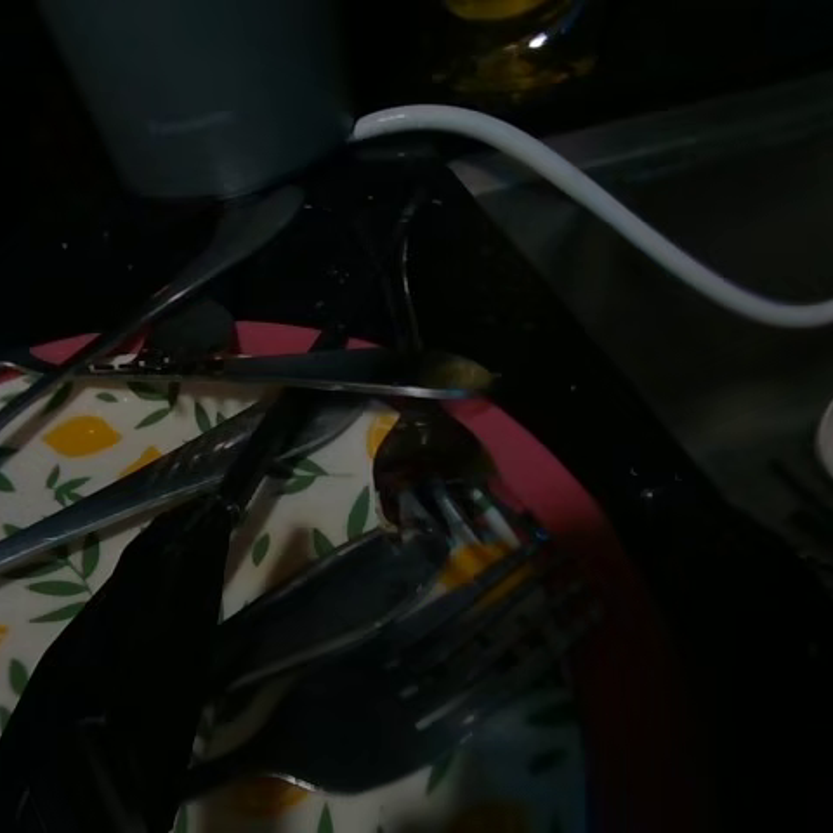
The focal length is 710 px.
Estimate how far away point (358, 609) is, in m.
0.113
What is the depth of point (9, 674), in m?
0.120
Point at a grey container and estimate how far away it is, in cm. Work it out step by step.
Position in the image: (200, 89)
Edges: (84, 99), (347, 99)
Size in pixels = 347 - 84 = 263 px
Physical size ≈ 10.2 cm
Depth = focal length × physical size / size in pixels = 710 × 10.2 / 263 = 27.5 cm
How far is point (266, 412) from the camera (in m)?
0.141
